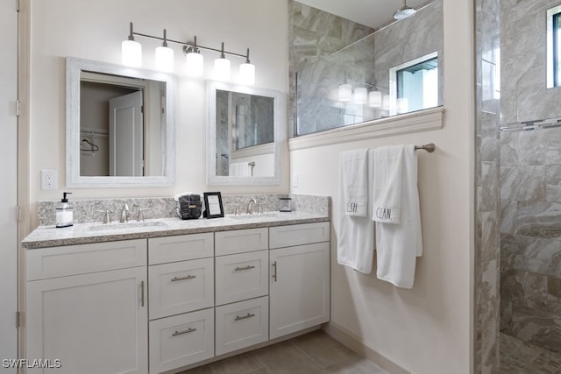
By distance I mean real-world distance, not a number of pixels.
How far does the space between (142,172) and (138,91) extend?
0.58m

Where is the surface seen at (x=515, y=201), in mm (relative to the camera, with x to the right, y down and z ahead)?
(1839, 110, 2439)

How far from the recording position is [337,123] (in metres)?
2.42

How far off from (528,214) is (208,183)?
8.07ft

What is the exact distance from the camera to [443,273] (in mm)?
1648

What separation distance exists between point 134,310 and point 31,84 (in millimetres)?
1489

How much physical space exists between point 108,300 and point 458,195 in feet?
6.16

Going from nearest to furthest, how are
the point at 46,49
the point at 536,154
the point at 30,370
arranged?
1. the point at 30,370
2. the point at 46,49
3. the point at 536,154

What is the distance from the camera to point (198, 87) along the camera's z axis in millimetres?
2418

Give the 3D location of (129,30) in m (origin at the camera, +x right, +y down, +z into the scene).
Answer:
(-1.04, -1.08, 2.16)

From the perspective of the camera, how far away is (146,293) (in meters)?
1.72

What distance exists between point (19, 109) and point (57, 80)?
28 cm

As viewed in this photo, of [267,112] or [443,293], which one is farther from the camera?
[267,112]

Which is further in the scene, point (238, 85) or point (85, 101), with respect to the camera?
point (238, 85)

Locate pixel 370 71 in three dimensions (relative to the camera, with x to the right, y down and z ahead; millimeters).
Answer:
(682, -878, 2369)

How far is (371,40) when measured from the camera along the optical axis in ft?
7.85

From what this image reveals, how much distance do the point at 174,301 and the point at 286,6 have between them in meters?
2.60

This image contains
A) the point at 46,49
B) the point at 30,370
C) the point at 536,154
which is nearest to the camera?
the point at 30,370

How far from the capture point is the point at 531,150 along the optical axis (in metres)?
2.33

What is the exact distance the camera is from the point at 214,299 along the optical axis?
1919 millimetres

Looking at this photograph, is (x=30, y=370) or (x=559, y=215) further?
(x=559, y=215)

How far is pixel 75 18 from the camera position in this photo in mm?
2008

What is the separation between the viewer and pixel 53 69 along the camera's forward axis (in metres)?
1.95
